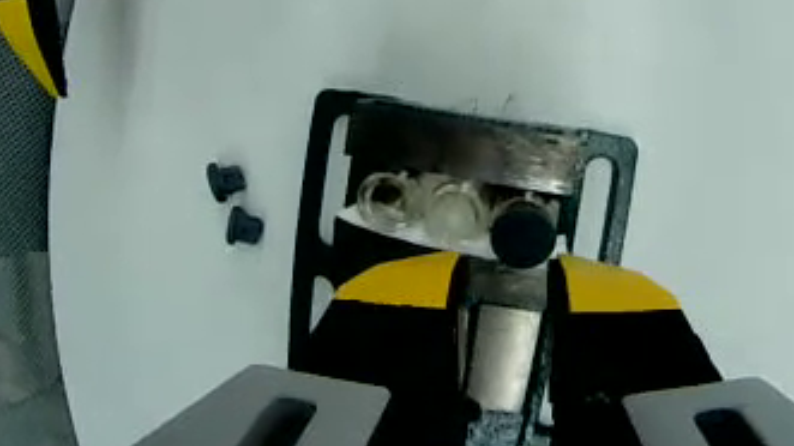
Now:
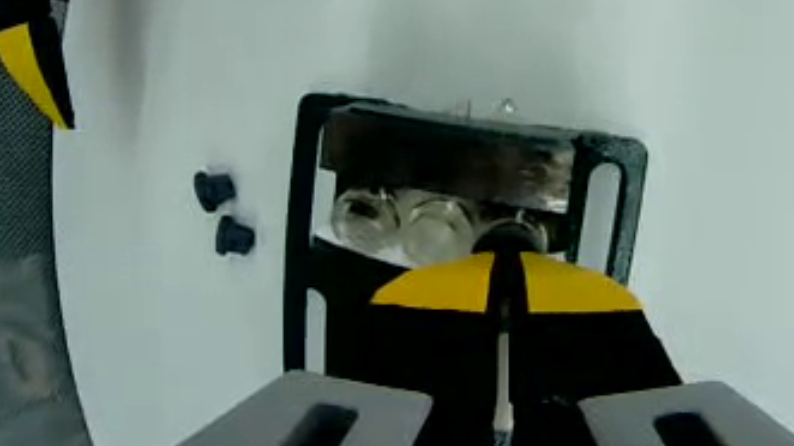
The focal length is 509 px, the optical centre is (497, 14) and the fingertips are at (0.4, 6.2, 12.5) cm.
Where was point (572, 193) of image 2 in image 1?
[572, 181]
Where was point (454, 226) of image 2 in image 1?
[471, 208]
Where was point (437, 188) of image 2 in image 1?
[453, 171]
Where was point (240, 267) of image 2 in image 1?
[247, 257]
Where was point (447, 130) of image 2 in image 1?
[460, 120]
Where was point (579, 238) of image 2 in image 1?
[575, 226]
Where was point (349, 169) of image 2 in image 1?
[370, 153]
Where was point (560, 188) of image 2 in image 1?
[564, 172]
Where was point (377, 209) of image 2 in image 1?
[401, 190]
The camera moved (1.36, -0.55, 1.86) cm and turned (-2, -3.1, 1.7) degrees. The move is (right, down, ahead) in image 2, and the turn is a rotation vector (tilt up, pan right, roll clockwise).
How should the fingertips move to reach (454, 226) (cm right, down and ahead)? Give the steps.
Same point in image 1: (471, 208)
Lens distortion: small
Corrected for the turn = (471, 208) rotated by (2, 3.1, -1.7) degrees = (504, 188)
Disparity in x = 504 - 454 = 50 px
Pixels from centre = 504 - 497 = 7 px
Depth = (focal length * move right - pixels from centre * move ahead) / disparity = (509 * 1.36 - 7 * 1.86) / 50 = (692.24 - 13.02) / 50 = 679.22 / 50 = 13.6 cm
Right of the camera ≈ -1.2 cm
Down from the camera ≈ 6.1 cm
Offset = (right, down, depth) - fingertips = (-1.2, 6.1, 13.6) - (0.4, 6.2, 12.5) = (-1.6, -0.1, 1.1) cm
Between the fingers? maybe
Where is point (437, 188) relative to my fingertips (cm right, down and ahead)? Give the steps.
Same point in image 1: (453, 171)
Lens distortion: small
Corrected for the turn = (453, 171) rotated by (2, 3.1, -1.7) degrees = (485, 152)
Disparity in x = 485 - 437 = 48 px
Pixels from centre = 485 - 497 = -12 px
Depth = (focal length * move right - pixels from centre * move ahead) / disparity = (509 * 1.36 - (-12) * 1.86) / 48 = (692.24 - (-22.32)) / 48 = 714.56 / 48 = 14.9 cm
Right of the camera ≈ -1.8 cm
Down from the camera ≈ 5.3 cm
Offset = (right, down, depth) - fingertips = (-1.8, 5.3, 14.9) - (0.4, 6.2, 12.5) = (-2.2, -0.9, 2.4) cm
Between the fingers? no
